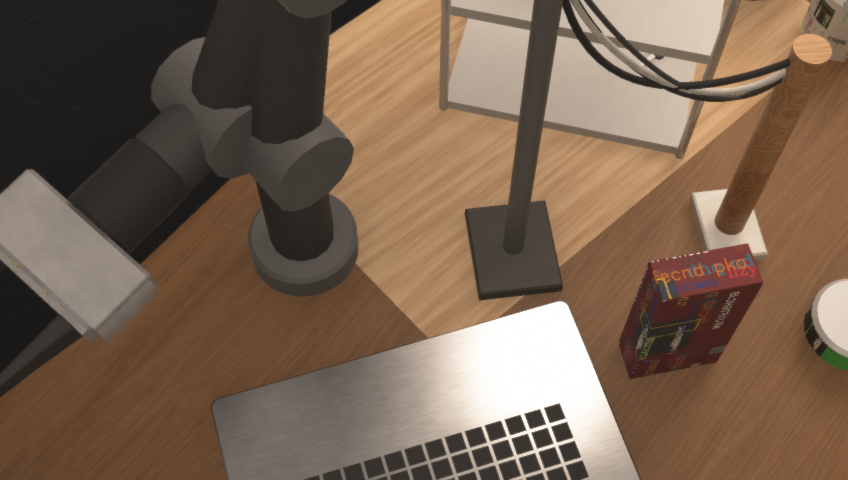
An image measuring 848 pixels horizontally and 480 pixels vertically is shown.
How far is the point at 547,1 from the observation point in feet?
2.521

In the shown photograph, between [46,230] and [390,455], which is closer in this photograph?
[46,230]

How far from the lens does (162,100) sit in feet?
3.008

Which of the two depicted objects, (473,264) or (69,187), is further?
(69,187)

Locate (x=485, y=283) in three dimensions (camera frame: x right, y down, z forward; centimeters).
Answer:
(5.9, 4.2, 107.5)

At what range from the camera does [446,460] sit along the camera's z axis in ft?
3.255

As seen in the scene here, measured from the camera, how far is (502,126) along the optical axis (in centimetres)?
118.3

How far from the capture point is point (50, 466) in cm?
100.3

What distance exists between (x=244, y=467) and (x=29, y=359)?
0.756 ft

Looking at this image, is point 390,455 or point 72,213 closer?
point 72,213

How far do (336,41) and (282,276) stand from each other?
31.6cm

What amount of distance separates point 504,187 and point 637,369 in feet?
0.789

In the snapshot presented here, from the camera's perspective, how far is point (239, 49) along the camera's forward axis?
0.822 metres

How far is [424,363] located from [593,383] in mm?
158

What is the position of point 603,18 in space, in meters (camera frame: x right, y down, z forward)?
(0.130, -0.160, 0.804)

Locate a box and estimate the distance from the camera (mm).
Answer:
[688,310], 925 mm

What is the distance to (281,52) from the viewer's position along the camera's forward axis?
81.3 cm

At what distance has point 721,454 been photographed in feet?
3.308
